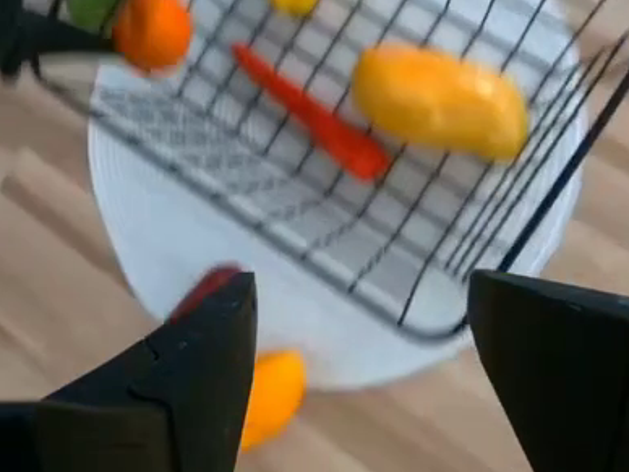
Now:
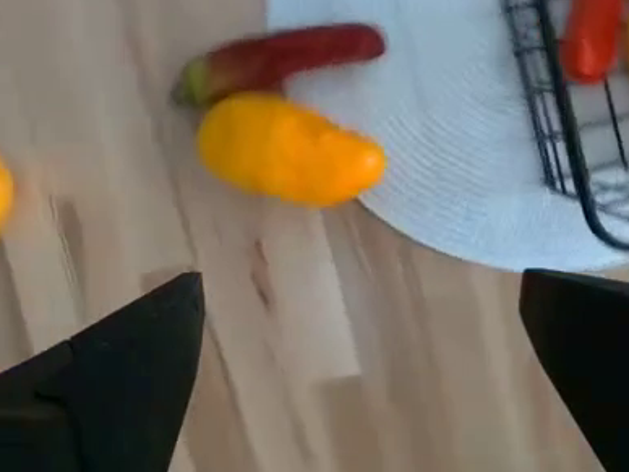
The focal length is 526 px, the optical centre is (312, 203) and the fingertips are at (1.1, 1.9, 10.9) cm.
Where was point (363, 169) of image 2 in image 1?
[287, 374]
